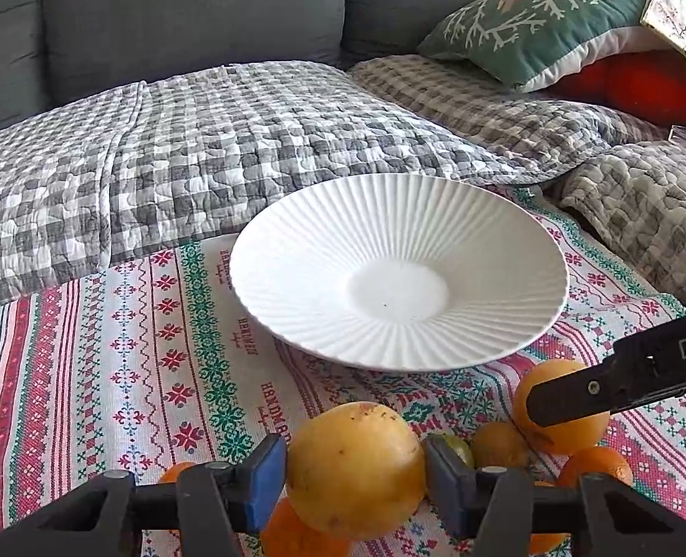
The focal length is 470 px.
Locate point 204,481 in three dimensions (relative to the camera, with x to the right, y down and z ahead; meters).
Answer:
(-0.030, 0.043, 0.090)

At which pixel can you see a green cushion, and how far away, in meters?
[532, 19], 0.479 meters

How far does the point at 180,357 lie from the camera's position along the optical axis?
0.879 feet

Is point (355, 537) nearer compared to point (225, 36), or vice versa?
point (355, 537)

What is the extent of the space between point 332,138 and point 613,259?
0.878 feet

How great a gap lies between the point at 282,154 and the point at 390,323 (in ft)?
0.625

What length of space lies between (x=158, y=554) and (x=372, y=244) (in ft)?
0.826

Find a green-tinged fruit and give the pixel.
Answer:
(457, 450)

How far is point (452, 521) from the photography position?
9.8cm

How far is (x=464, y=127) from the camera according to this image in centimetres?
52.2

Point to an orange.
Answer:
[569, 439]

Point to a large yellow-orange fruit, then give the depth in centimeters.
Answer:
(355, 468), 13.0 centimeters

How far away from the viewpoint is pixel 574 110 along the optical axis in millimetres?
444

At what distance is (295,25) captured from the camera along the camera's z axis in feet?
2.463

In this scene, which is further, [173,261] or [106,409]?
[173,261]

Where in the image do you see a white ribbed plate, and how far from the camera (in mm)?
(307, 262), 319 mm

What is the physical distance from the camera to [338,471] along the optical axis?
0.130 m

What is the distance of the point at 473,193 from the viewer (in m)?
0.353

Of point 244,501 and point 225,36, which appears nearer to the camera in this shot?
point 244,501

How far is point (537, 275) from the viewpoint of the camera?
0.913 ft

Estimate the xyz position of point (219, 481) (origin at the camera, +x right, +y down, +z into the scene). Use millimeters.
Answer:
(-30, 48, 100)

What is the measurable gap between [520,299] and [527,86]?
339 mm
